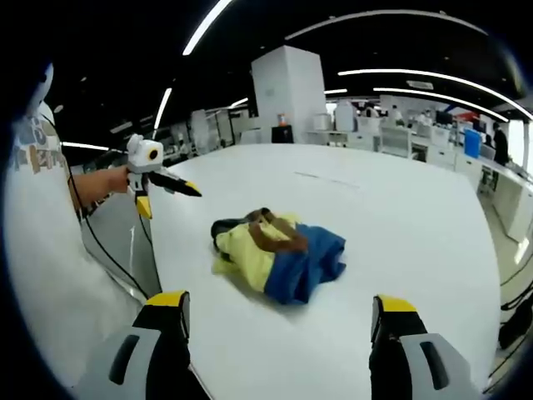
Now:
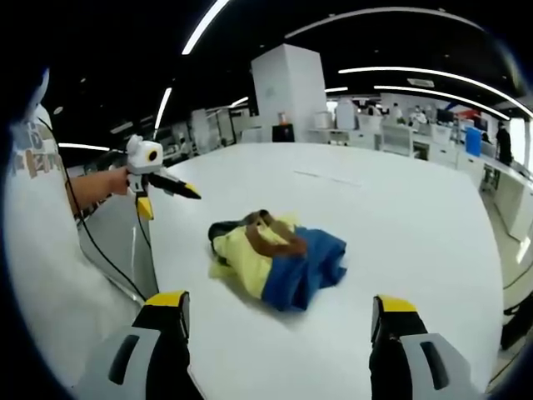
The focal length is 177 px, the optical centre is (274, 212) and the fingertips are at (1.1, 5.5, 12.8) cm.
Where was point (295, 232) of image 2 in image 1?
[296, 229]
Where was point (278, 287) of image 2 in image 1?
[280, 282]
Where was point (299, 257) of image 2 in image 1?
[300, 253]
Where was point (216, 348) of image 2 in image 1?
[219, 343]
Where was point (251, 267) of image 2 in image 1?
[254, 262]
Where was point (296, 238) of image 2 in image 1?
[297, 235]
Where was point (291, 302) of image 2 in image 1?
[293, 295]
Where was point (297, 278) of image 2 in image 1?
[298, 273]
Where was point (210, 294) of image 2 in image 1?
[213, 289]
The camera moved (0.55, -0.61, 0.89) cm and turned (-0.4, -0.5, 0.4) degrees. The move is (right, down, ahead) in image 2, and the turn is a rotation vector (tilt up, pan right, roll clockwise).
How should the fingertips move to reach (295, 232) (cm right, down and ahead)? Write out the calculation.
Match in image 1: (296, 229)
Lens distortion: small
With the camera's turn undone = (296, 229) rotated by (0.4, 0.5, -0.4) degrees = (298, 228)
Shift in y = 228 - 232 = -4 px, too small to triangulate
Estimated depth: about 25.7 cm
Right of the camera = (x - centre x) * depth / focal length = (295 - 274) * 25.7 / 177 = 3.0 cm
Down from the camera = (y - centre y) * depth / focal length = (232 - 212) * 25.7 / 177 = 2.9 cm
From the fingertips = (right, down, depth) - fingertips = (3.0, 2.9, 25.7) - (1.1, 5.5, 12.8) = (1.9, -2.6, 12.9) cm
Would closing now pinch that exact spot? no
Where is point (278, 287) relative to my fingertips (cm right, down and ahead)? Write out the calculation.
Match in image 1: (280, 282)
Lens distortion: small
With the camera's turn undone = (280, 282) rotated by (0.4, 0.5, -0.4) degrees = (282, 281)
Shift in y = 281 - 287 = -6 px, too small to triangulate
Estimated depth: about 19.9 cm
Right of the camera: about 0.5 cm
Down from the camera: about 9.1 cm
From the fingertips = (right, down, depth) - fingertips = (0.5, 9.1, 19.9) - (1.1, 5.5, 12.8) = (-0.6, 3.6, 7.1) cm
Would closing now pinch that exact spot? no
